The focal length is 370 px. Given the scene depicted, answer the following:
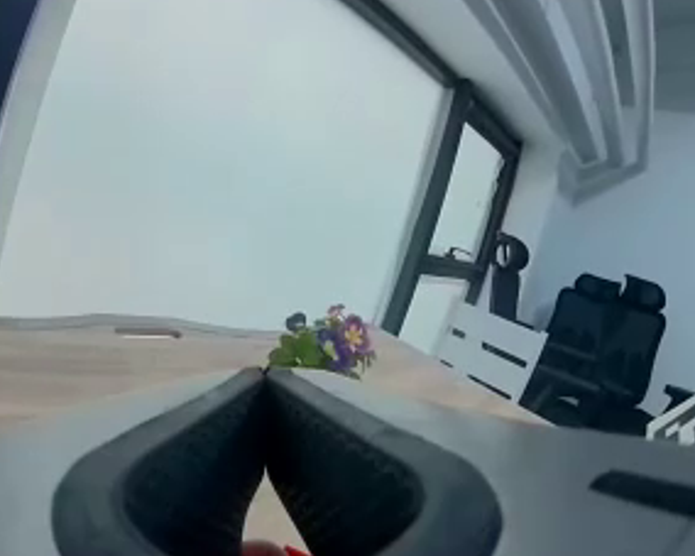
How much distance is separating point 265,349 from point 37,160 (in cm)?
65.3

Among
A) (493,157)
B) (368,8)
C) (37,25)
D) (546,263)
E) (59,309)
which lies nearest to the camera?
(37,25)

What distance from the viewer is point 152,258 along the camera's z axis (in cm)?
90.1

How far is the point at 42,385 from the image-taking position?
1.134 ft

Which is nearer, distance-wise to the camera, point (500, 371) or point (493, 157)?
point (500, 371)

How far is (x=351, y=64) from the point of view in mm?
1145

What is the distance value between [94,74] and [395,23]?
3.449 feet

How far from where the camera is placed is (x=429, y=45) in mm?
1327

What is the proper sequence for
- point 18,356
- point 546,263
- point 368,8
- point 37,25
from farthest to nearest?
point 546,263 > point 368,8 > point 37,25 > point 18,356

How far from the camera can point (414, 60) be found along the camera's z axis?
1359 mm

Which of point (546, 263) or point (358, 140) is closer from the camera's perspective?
point (358, 140)

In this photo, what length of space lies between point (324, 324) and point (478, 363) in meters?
0.964

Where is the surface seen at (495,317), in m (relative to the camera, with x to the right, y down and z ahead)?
(0.523, 0.147, 1.342)

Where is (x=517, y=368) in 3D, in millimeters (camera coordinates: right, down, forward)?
(575, 314, 1272)

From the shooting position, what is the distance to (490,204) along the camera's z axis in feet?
7.564

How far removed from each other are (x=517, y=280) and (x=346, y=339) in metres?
1.406

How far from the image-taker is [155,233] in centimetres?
87.9

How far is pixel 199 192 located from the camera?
3.034 ft

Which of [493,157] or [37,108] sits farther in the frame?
[493,157]

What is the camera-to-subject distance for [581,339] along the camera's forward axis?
7.840 feet

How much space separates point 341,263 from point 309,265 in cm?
17.0

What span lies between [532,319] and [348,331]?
281.5 centimetres

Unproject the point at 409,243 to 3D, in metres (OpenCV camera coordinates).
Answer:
(0.286, -0.151, 1.716)
